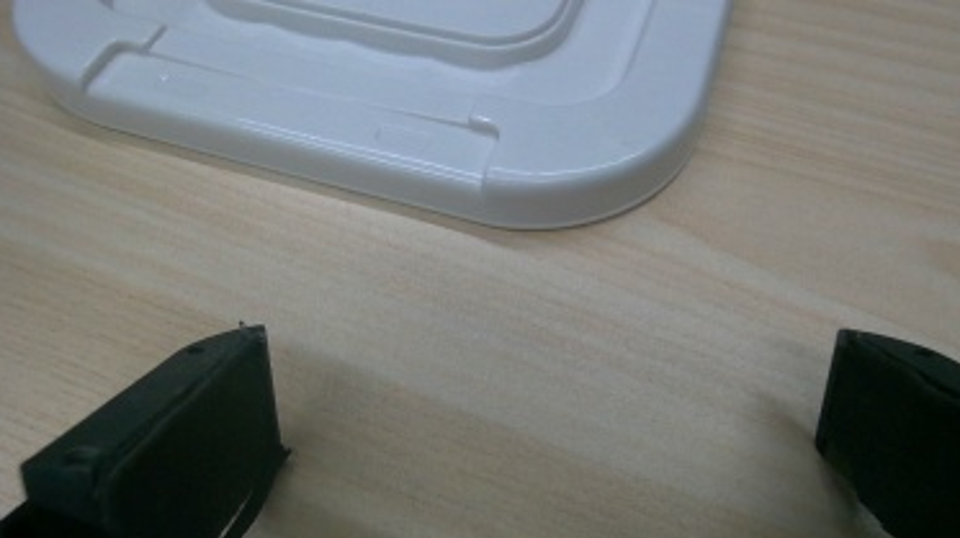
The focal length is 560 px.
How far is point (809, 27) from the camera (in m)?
0.146
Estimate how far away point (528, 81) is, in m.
0.129
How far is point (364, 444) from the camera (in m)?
0.097
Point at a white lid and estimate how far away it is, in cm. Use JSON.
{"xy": [503, 111], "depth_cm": 11.6}
